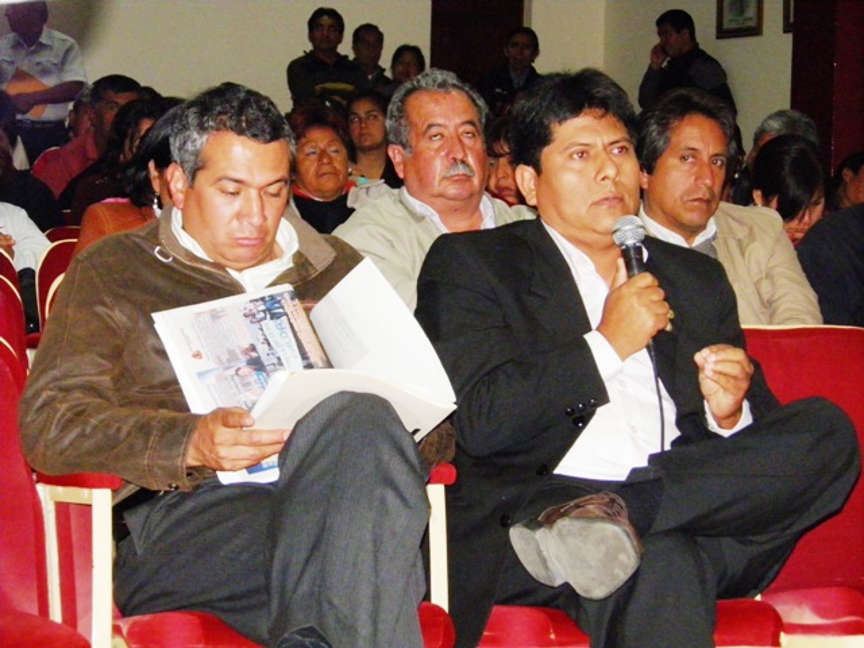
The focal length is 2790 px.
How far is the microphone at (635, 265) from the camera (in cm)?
424.3
